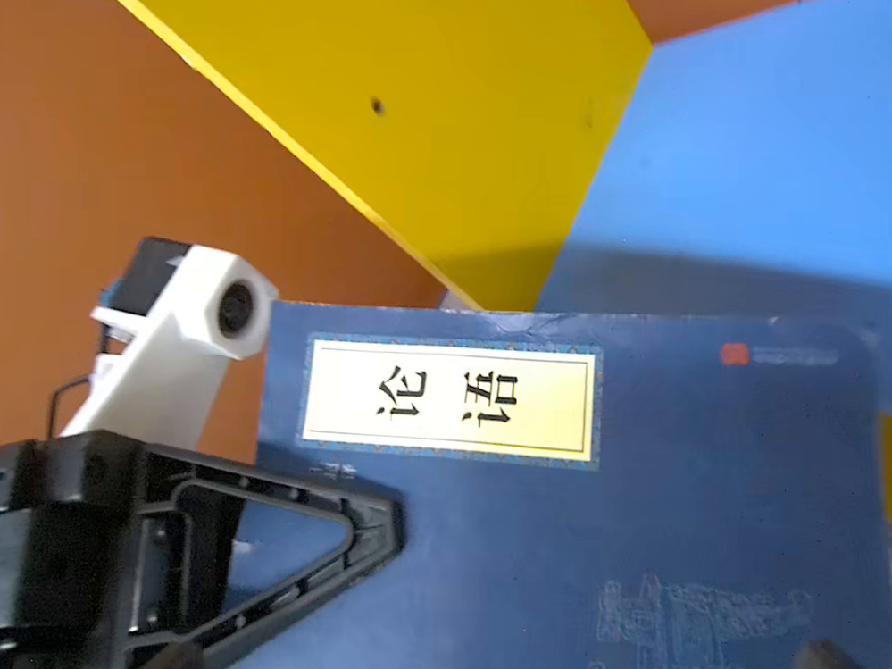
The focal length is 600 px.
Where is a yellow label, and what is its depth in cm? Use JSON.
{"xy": [478, 399], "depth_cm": 18.4}
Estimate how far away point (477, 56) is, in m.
0.291
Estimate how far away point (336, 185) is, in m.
0.257
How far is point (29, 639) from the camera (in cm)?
14.3
